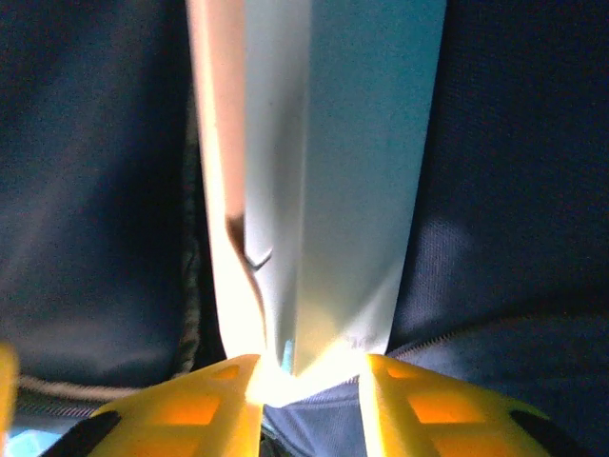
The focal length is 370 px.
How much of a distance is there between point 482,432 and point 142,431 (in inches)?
2.11

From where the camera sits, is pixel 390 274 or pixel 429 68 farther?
pixel 390 274

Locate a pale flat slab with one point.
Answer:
(332,171)

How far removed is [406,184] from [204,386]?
6.5 centimetres

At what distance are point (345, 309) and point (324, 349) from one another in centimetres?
1.3

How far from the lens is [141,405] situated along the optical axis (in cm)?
6.6

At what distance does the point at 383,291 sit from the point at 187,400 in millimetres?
60

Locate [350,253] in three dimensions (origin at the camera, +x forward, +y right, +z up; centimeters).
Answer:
(9.5, 1.1, -0.5)

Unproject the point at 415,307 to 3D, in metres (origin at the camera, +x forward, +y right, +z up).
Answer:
(0.108, 0.032, -0.022)

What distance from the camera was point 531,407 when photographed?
0.064 meters

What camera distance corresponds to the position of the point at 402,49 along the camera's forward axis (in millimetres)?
79

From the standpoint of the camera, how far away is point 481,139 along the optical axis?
0.082 m

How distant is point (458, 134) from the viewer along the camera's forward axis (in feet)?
0.280

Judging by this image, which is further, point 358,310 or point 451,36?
point 358,310

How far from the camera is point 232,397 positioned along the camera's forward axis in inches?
2.67

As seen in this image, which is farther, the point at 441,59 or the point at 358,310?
the point at 358,310

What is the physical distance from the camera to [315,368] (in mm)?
106

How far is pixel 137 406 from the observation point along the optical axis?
0.214 feet
